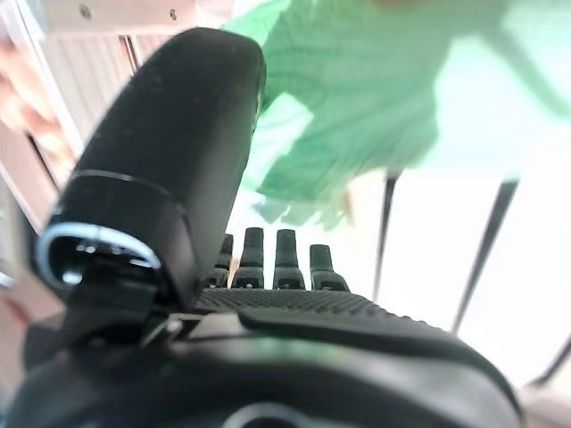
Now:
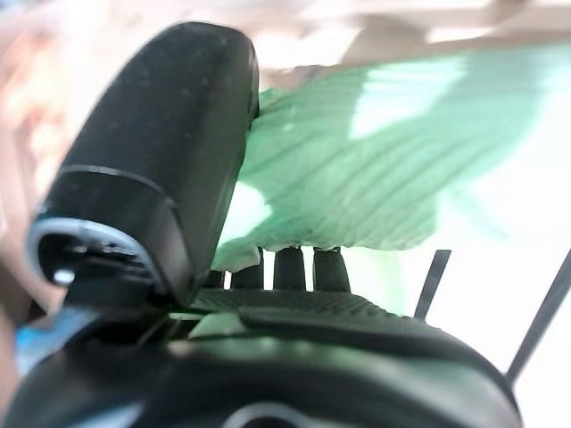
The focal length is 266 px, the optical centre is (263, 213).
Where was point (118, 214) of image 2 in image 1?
on the gripper
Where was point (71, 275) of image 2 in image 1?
on the gripper
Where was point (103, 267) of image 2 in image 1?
on the gripper
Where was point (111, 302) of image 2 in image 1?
on the gripper
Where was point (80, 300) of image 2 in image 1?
on the gripper
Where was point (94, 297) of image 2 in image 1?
on the gripper
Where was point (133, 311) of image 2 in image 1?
on the gripper
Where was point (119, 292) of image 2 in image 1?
on the gripper
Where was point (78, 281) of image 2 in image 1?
on the gripper
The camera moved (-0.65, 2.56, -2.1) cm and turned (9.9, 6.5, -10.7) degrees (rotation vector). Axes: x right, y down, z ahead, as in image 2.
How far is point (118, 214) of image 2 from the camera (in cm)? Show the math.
Match in image 1: it moves with the camera, so can't triangulate
Estimated depth ≈ 4.3 cm
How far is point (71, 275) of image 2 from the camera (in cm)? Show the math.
Match in image 1: it moves with the camera, so can't triangulate
Estimated depth ≈ 4.8 cm
